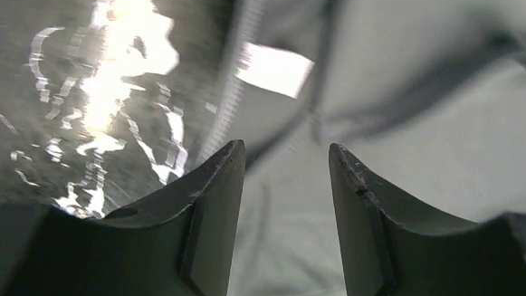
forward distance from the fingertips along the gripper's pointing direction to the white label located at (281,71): 5.8 centimetres
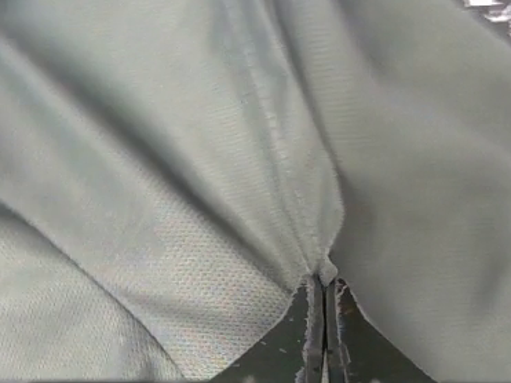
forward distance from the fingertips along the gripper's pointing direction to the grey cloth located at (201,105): 4.8 centimetres
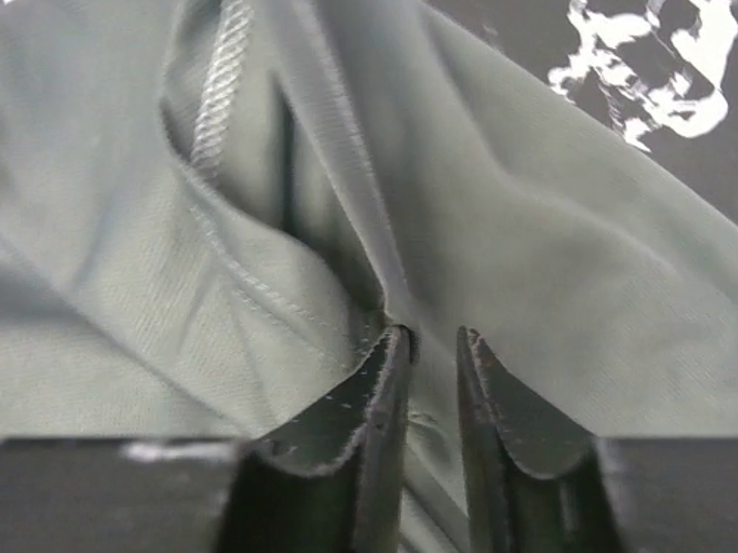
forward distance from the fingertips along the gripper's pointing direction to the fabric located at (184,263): 2.9 centimetres
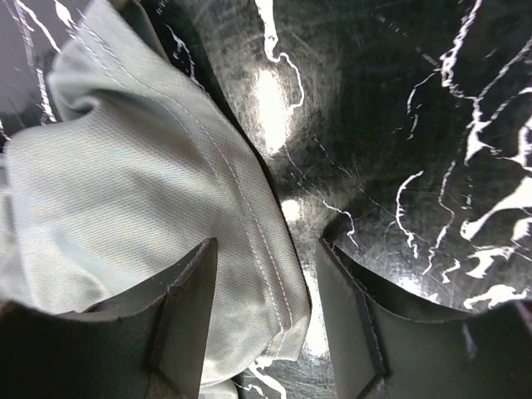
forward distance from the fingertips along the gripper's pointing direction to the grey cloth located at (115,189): 1.5 centimetres
